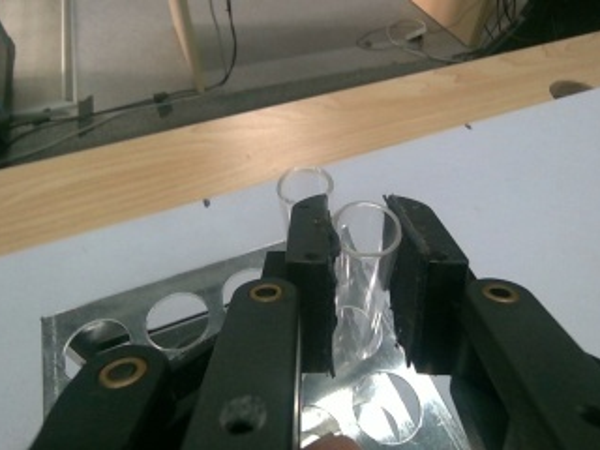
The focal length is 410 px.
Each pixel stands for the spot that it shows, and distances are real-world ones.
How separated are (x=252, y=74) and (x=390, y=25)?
0.73 metres

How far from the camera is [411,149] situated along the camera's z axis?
288 millimetres

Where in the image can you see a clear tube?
(364, 272)

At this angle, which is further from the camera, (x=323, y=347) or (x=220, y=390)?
(x=323, y=347)

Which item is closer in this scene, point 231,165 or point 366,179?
point 366,179

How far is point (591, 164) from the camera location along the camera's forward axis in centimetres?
27.9

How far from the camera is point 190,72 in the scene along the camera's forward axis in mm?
1596

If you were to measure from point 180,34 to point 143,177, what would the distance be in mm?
1451

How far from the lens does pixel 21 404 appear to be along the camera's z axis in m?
0.18

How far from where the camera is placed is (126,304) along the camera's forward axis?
130 mm

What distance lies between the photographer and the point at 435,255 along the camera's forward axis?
0.08 m

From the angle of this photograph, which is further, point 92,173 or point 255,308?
point 92,173

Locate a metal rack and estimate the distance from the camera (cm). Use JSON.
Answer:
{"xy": [152, 312], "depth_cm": 12.8}

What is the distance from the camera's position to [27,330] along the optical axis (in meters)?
0.20

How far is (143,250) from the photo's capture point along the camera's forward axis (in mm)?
233

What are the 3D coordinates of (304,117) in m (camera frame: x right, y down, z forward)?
(0.004, -0.091, 0.343)

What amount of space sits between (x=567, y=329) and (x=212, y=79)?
5.118 ft

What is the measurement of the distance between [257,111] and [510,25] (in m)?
1.41

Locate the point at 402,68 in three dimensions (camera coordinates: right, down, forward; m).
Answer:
(0.409, -0.626, 1.607)
